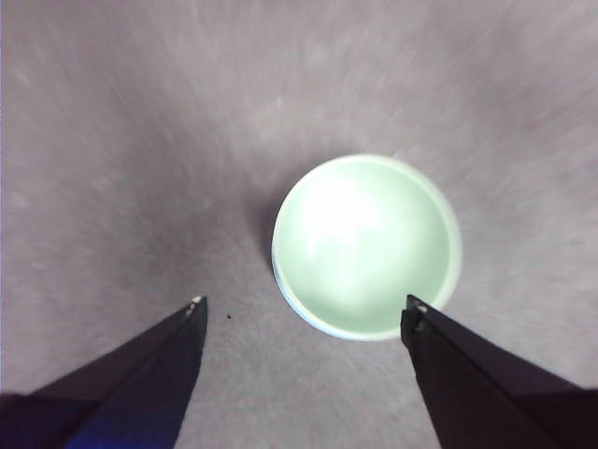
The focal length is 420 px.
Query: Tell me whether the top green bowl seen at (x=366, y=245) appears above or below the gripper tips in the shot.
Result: above
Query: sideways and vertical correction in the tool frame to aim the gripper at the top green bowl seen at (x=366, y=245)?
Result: right: 2.2 in, down: 3.3 in
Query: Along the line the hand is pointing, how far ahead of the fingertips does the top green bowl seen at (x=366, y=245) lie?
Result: 9.8 in
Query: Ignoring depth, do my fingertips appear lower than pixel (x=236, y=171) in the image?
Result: yes
